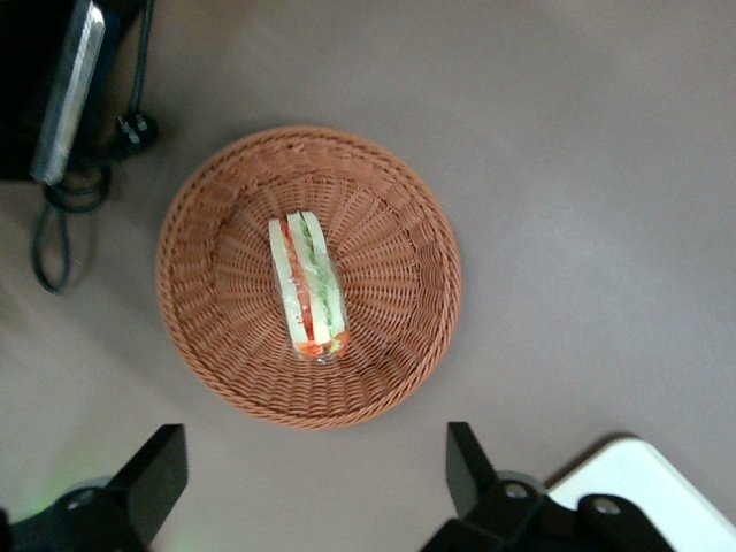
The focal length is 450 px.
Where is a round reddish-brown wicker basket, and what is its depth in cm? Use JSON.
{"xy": [403, 344], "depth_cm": 46.3}
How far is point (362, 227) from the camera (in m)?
0.45
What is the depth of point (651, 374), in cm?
46.4
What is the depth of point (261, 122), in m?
0.45
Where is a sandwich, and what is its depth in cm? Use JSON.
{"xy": [307, 285], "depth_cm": 37.9}
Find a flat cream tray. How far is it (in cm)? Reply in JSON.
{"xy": [656, 476], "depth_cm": 48.0}
